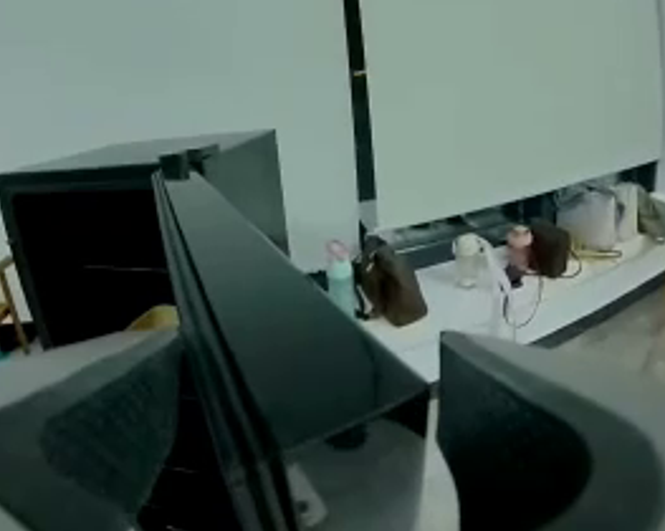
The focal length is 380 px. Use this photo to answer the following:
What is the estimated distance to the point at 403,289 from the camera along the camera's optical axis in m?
1.213

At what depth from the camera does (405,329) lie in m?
1.298

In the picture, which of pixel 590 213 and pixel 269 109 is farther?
pixel 590 213

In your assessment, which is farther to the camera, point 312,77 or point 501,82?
point 501,82

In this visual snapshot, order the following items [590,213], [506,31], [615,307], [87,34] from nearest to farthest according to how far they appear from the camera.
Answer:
[87,34]
[506,31]
[590,213]
[615,307]

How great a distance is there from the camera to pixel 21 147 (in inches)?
34.76

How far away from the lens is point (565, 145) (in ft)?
4.786

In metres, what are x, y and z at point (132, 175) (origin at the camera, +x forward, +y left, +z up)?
(0.435, 0.253, 0.103)

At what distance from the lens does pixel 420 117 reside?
120.5 cm

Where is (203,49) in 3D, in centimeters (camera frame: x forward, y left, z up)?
(93.4, 37.4, 60.8)

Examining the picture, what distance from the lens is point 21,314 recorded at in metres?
1.054

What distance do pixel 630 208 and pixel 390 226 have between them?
107.8cm

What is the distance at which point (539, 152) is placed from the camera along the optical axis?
1424mm

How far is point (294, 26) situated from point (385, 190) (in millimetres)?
617

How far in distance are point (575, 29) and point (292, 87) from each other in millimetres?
1262

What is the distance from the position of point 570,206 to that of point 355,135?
1031 mm

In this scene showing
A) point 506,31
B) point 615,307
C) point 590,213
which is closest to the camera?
point 506,31

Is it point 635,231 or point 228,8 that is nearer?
point 228,8

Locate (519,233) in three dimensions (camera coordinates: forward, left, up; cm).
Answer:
(138.4, -70.0, 9.2)

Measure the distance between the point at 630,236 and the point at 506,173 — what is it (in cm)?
69.8

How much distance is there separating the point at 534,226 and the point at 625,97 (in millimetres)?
916

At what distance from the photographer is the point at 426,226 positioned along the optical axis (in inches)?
66.39

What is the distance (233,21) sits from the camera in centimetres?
92.4
